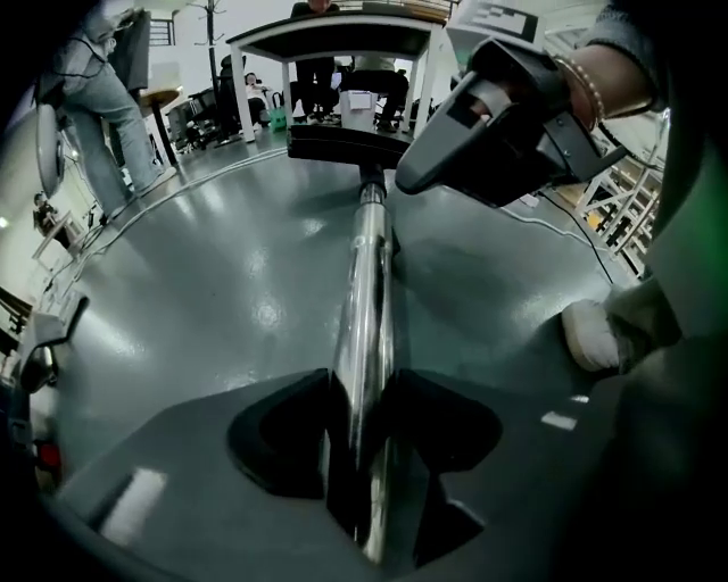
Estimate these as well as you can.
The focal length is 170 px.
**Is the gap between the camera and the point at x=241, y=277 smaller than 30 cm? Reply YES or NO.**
YES.

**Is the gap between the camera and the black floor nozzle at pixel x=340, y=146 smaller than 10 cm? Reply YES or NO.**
NO.

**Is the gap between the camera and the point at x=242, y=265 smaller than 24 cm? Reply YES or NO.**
YES.

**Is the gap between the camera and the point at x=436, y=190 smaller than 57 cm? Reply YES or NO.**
YES.

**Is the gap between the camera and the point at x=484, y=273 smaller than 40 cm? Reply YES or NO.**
YES.

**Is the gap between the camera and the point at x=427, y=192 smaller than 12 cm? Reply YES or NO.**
NO.

